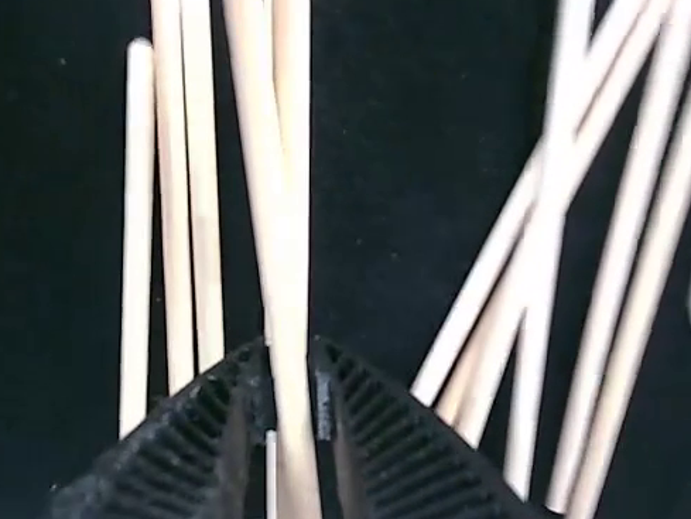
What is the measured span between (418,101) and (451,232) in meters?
0.031

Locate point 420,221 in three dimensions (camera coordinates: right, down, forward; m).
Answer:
(0.018, -0.009, 0.150)

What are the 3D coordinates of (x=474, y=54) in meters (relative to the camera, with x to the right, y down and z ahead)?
(0.029, -0.046, 0.146)

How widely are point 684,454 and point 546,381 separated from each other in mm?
49

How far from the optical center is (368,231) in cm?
14.9

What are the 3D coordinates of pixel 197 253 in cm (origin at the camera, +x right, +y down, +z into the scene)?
(-3.3, -0.1, 14.2)

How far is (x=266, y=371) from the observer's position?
0.124 metres

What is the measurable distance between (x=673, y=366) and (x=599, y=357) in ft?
0.075

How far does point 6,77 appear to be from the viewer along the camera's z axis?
0.131m

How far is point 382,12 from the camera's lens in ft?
0.462

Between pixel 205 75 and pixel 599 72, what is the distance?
0.089 m

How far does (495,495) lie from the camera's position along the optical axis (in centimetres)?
9.1

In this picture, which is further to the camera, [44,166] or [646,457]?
[646,457]

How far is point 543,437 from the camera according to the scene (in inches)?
6.62

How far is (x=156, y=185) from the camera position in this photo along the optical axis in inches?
5.53

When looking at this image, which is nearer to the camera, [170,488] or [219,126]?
[170,488]

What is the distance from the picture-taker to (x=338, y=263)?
14.9 cm

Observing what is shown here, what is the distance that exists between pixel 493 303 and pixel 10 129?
114 millimetres

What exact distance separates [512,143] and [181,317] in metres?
0.086

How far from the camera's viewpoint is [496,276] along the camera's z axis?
0.155 m

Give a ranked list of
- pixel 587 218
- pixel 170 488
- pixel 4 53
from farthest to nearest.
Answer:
pixel 587 218 > pixel 4 53 > pixel 170 488

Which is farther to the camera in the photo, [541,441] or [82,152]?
[541,441]

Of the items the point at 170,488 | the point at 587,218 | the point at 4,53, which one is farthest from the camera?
the point at 587,218
